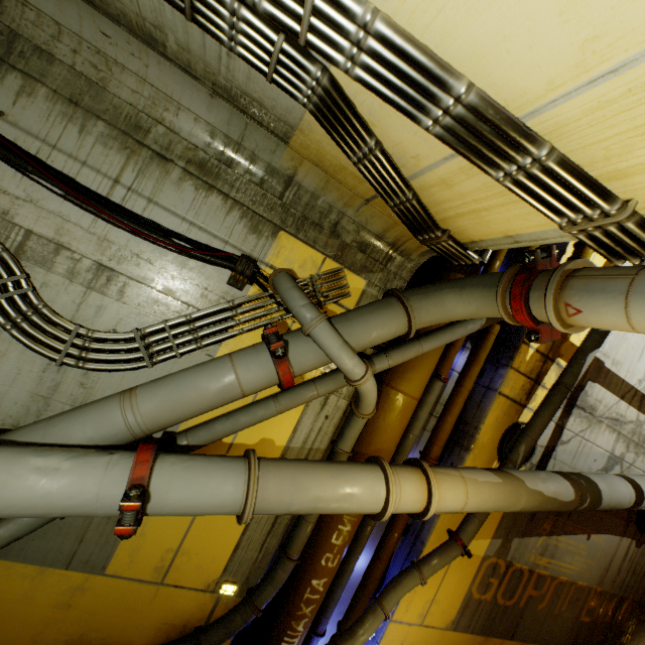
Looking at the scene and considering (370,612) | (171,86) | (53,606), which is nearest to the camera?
(171,86)

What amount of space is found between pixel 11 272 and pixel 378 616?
5.99m

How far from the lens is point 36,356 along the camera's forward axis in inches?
128

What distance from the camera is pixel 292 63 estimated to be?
7.06 ft

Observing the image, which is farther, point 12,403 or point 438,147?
point 12,403

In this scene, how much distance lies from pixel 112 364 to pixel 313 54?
132 inches

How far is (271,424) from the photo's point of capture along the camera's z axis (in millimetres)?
4125

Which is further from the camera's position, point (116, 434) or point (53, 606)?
point (53, 606)

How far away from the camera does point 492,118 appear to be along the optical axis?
1.76 metres

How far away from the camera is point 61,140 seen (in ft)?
10.2

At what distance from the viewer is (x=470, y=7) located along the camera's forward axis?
146cm

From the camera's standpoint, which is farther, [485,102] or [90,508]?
[90,508]

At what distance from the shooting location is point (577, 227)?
223cm

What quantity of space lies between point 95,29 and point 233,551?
5821 millimetres

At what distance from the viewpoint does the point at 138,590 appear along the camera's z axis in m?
3.84

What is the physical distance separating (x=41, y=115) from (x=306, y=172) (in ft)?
8.39

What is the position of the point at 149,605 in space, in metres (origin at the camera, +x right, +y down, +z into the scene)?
(-2.09, 3.42, 3.91)

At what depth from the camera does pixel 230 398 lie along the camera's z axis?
3230mm

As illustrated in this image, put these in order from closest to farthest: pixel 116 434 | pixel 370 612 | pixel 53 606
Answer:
pixel 116 434, pixel 53 606, pixel 370 612

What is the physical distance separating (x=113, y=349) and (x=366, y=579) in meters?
5.00

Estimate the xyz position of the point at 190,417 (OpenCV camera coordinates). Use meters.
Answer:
(-1.30, 0.94, 3.18)

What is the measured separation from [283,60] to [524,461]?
596 centimetres

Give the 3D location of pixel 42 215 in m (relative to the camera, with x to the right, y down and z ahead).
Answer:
(-2.72, -1.04, 3.13)
